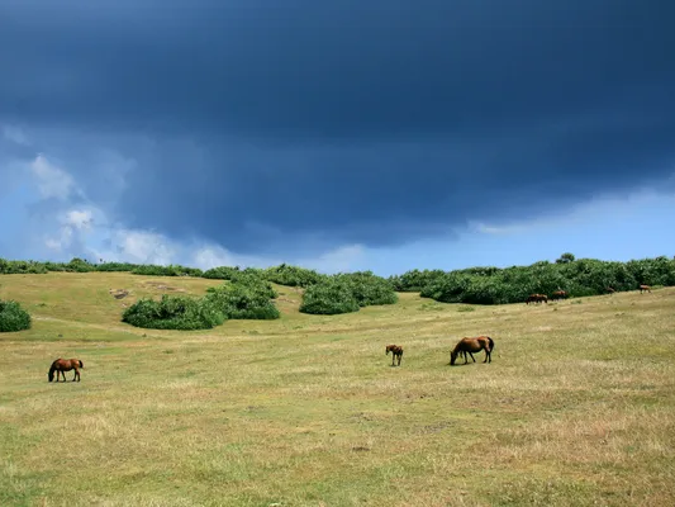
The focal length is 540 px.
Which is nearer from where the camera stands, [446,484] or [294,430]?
[446,484]

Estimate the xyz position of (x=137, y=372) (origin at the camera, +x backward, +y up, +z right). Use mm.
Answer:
(-29667, -6497, -10967)

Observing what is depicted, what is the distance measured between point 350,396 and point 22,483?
1067 cm

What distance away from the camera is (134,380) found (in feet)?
86.3

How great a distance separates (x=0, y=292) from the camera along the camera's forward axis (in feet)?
166

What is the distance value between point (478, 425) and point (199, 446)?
23.6 feet

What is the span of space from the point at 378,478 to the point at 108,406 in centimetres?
1258

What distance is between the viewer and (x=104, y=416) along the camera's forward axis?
17.7 meters

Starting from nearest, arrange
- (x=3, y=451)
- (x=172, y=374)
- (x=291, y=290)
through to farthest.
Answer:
(x=3, y=451), (x=172, y=374), (x=291, y=290)

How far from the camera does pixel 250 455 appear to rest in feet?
41.9

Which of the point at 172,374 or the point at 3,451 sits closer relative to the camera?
the point at 3,451

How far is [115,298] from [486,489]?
2074 inches

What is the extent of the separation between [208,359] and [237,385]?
11.1m

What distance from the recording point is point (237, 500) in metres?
10.2

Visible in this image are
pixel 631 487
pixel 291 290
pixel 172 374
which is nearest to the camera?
pixel 631 487

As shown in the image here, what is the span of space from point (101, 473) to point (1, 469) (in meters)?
2.64

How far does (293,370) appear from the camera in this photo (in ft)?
86.9

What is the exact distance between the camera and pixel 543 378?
19481mm

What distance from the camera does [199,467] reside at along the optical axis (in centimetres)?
1211

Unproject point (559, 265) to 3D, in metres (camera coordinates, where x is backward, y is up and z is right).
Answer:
(-72.55, -1.63, 29.54)

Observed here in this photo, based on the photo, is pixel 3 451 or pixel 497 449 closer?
pixel 497 449

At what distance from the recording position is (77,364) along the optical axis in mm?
26906

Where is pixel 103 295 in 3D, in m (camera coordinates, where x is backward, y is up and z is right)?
(-55.57, -4.37, -24.06)
